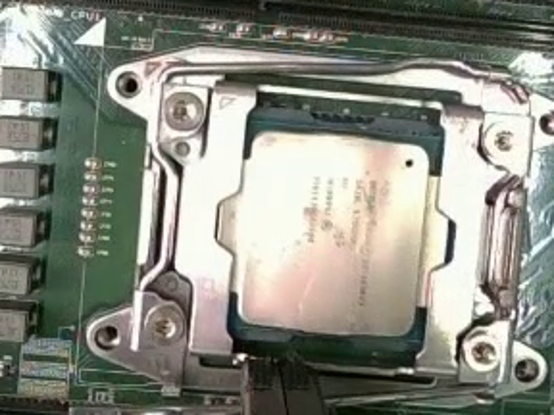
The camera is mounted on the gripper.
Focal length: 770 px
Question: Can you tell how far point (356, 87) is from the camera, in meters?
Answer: Looks like 0.167 m.

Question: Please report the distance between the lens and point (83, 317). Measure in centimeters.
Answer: The depth is 17.0 cm.

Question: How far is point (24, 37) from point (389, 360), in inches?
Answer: 4.2 in

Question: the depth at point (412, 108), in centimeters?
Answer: Point (412, 108) sits about 16.7 cm away.

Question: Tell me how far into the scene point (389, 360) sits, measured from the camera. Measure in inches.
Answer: Roughly 6.7 in from the viewpoint.

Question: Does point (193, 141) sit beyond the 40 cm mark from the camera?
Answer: Nope

